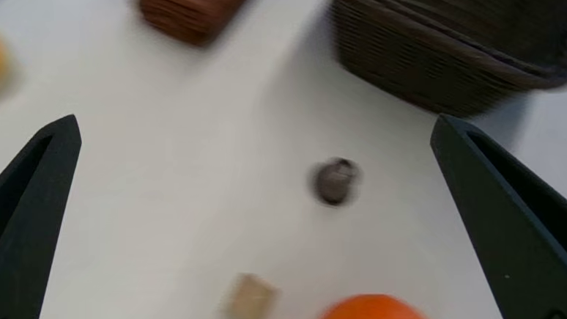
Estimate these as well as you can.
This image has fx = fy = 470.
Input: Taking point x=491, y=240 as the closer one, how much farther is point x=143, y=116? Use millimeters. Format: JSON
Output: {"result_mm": 268}
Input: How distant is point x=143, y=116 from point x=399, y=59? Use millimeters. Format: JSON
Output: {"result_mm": 207}
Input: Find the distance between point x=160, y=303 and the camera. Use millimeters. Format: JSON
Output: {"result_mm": 313}
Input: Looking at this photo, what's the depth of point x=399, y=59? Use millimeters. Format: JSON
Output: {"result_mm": 379}
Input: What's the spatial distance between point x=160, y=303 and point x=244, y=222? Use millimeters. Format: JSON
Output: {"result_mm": 82}
